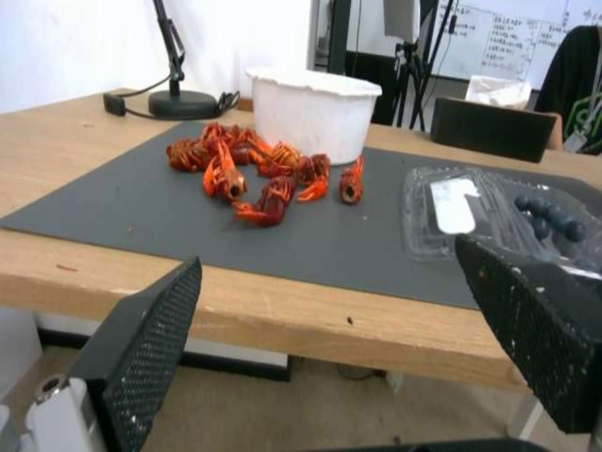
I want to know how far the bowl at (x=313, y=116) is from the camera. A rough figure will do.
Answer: 44cm
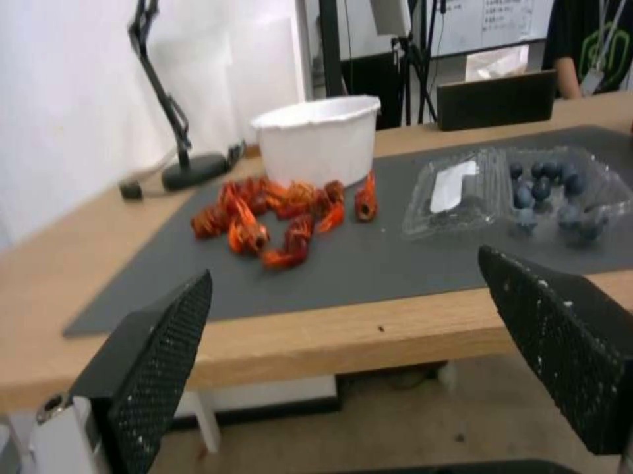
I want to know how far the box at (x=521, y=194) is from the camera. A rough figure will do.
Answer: 37cm
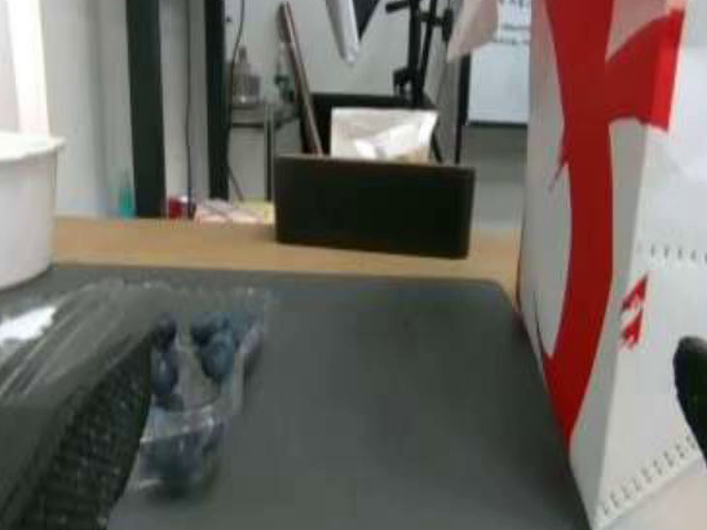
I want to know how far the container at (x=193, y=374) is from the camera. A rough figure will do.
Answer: 37cm
